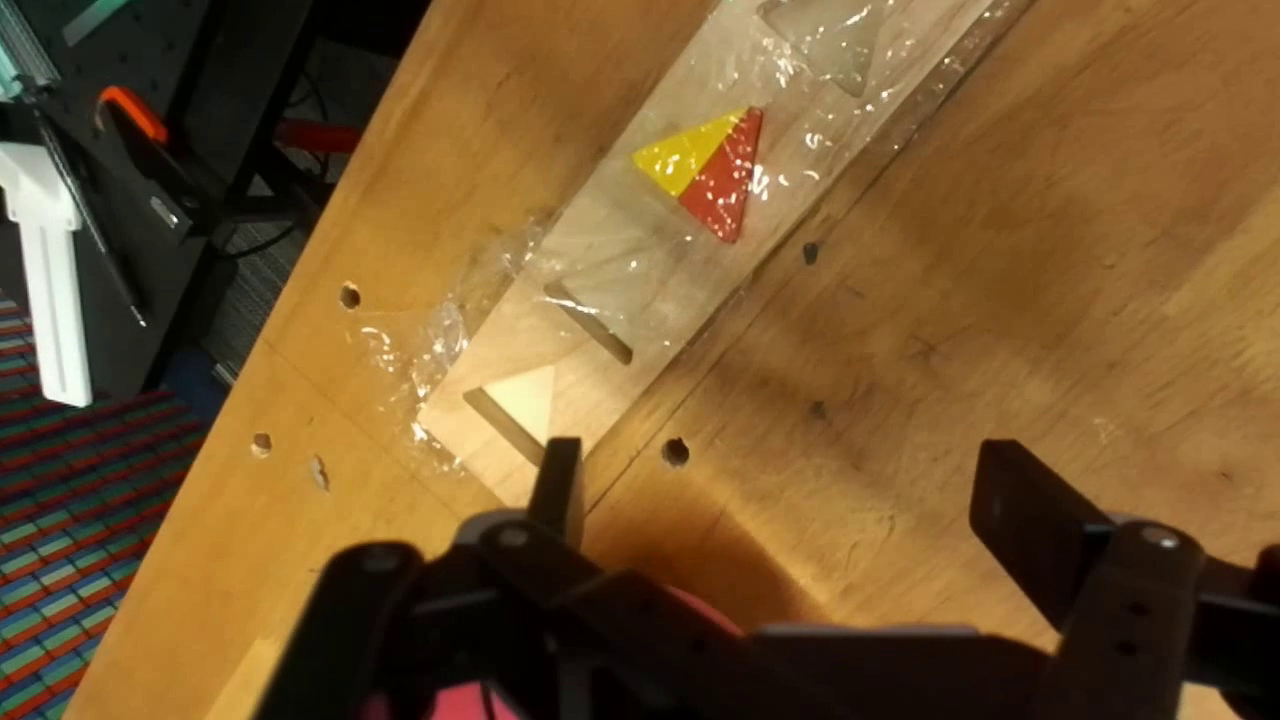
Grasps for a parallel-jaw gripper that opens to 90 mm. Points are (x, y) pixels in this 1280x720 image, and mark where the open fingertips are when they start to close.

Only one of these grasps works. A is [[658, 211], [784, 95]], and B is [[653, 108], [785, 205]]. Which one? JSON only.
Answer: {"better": "A", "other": "slips"}

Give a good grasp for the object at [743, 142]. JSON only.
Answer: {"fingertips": [[702, 279], [741, 59]]}

